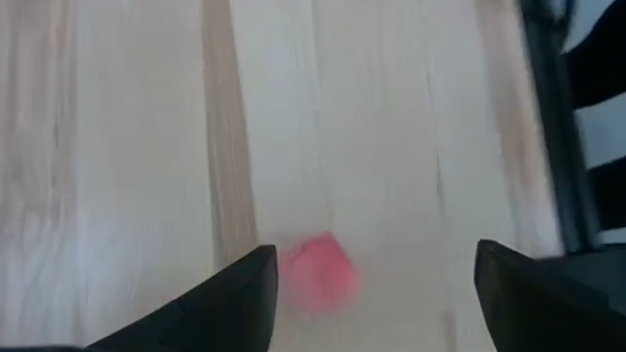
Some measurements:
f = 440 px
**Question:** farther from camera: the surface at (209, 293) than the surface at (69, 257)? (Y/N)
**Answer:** N

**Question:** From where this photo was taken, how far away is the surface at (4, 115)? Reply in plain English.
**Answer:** Depth: 6 inches.

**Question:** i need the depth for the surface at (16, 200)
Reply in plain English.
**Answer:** It's about 6 inches away.

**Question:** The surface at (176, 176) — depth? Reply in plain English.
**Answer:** I'd estimate 6 inches.

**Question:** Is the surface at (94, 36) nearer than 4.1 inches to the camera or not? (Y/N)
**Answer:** N

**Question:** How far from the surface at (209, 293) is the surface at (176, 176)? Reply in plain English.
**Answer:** ~3 inches

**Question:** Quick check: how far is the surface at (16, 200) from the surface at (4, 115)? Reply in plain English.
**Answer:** Somewhere around 1 inch.

